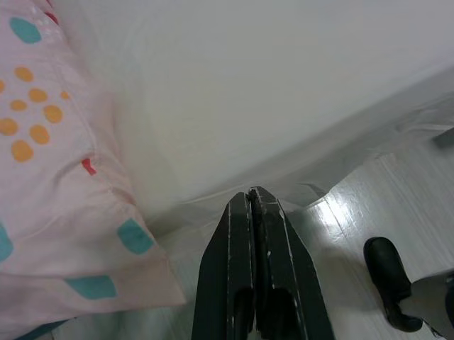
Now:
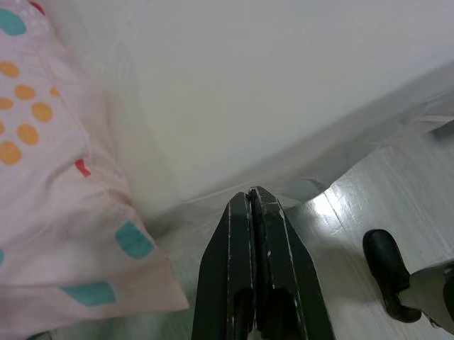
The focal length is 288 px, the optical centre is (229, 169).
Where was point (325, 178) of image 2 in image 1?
[323, 183]
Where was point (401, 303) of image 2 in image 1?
[402, 312]
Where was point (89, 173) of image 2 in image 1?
[94, 171]
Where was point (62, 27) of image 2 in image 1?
[74, 36]
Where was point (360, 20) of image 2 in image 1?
[356, 31]
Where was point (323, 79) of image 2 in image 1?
[319, 86]
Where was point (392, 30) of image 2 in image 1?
[386, 40]
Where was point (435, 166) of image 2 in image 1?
[437, 175]
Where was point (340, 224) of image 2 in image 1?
[341, 231]
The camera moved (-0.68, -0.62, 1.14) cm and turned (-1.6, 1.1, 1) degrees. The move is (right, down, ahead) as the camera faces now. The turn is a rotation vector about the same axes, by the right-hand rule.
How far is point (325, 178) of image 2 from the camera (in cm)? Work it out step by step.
Same point in image 1: (323, 183)
Lens distortion: small
Corrected for the turn = (323, 183) rotated by (1.6, -1.1, -1) degrees = (317, 173)
Disparity in x = 317 - 325 = -8 px, too small to triangulate
Depth by eye: about 39.4 cm
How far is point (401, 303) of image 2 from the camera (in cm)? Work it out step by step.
Same point in image 1: (402, 312)
Lens distortion: small
Corrected for the turn = (402, 312) rotated by (1.6, -1.1, -1) degrees = (395, 298)
Disparity in x = 395 - 401 = -6 px, too small to triangulate
Depth by eye: about 60.6 cm
